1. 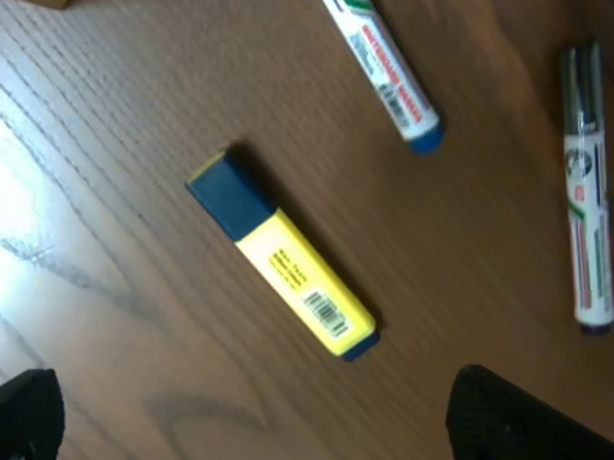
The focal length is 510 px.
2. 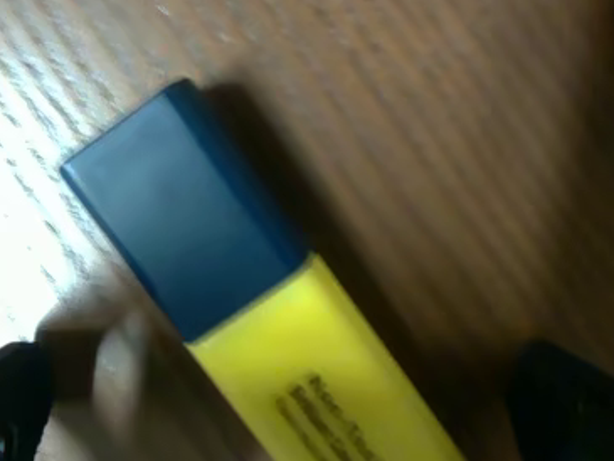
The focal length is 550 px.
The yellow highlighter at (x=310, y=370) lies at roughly 8 centimeters from the camera.
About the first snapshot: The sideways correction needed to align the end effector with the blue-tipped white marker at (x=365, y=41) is 4 centimeters right.
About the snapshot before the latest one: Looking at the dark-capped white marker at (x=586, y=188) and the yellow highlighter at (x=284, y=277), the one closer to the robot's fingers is the yellow highlighter.
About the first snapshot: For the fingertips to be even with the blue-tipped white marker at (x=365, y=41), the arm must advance 14 centimeters.
